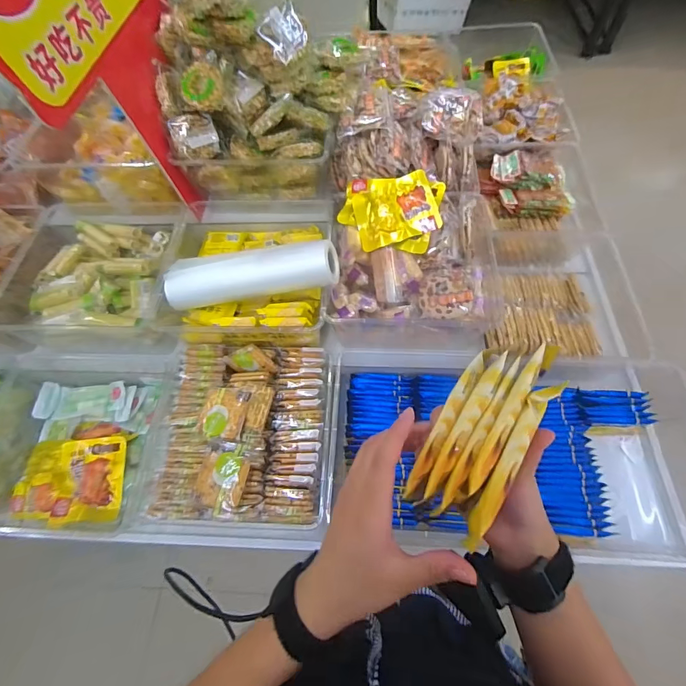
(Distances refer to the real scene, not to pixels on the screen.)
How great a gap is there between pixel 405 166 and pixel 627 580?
5.686 ft

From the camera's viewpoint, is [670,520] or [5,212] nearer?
[670,520]

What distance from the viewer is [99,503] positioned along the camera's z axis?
0.68 metres

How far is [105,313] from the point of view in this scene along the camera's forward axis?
0.72 metres

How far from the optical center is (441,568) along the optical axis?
0.23 meters

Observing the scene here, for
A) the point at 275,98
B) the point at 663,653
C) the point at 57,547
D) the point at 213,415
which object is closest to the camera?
the point at 213,415

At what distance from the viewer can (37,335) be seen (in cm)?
73.9

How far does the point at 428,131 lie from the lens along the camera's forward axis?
0.75 meters

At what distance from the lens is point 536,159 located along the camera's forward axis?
927 mm

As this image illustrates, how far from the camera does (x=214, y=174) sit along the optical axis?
708 mm

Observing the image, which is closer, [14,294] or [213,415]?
[213,415]

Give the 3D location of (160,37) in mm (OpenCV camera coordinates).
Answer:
(-313, -527, 638)

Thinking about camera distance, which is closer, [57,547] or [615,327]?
[615,327]

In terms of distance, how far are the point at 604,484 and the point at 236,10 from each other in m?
1.00

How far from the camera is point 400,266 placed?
66.6cm

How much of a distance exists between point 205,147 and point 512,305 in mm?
648

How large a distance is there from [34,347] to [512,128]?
3.882ft

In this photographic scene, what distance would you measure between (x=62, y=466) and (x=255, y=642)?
60.6 cm

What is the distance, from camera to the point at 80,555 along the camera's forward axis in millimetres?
1110

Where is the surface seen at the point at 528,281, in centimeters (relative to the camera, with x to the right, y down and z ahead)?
(40.8, -13.6, 82.3)

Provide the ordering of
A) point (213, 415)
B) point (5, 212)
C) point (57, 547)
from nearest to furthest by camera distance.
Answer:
point (213, 415)
point (5, 212)
point (57, 547)

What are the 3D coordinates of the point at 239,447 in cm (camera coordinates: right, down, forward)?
(-15.9, 15.9, 59.8)

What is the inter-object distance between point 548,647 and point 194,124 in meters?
0.84
